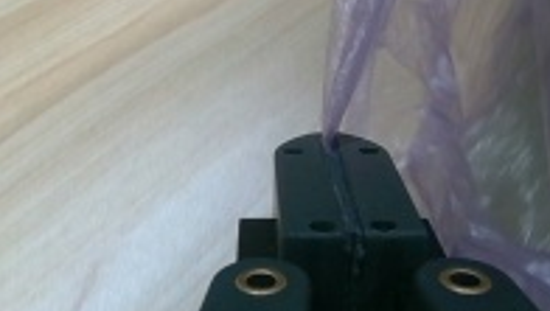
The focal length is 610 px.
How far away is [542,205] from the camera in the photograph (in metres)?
0.20

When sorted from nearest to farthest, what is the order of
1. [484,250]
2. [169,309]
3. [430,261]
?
[430,261] → [169,309] → [484,250]

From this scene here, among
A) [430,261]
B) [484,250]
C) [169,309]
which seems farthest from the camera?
[484,250]

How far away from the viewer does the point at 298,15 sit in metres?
0.24

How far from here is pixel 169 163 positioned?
0.630 ft

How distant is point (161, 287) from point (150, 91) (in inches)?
2.85

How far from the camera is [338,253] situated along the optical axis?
85mm

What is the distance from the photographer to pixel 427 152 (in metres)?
0.21

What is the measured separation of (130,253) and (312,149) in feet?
0.25

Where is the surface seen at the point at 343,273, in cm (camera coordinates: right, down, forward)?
(1.0, 1.7, 8.5)

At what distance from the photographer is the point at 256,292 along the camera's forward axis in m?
0.07

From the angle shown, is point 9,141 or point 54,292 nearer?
point 54,292

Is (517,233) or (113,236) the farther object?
(517,233)

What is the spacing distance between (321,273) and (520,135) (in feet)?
0.48

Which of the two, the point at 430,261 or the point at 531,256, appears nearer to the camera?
the point at 430,261

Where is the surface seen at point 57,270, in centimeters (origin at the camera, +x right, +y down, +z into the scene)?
(-6.1, 3.2, 16.9)

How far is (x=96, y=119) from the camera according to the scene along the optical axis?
0.20 meters

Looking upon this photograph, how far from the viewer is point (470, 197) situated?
7.88 inches

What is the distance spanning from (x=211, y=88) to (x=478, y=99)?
9.4cm

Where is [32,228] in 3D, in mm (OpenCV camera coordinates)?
(-70, 21, 176)

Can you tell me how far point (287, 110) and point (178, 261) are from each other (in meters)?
0.07

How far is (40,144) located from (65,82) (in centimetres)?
2.6

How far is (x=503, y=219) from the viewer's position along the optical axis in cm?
19.8
